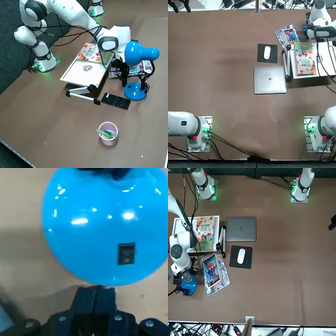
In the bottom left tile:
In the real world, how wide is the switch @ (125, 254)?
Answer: Somewhere near 1.4 cm.
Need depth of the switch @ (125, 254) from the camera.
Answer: Approximately 15.7 cm.
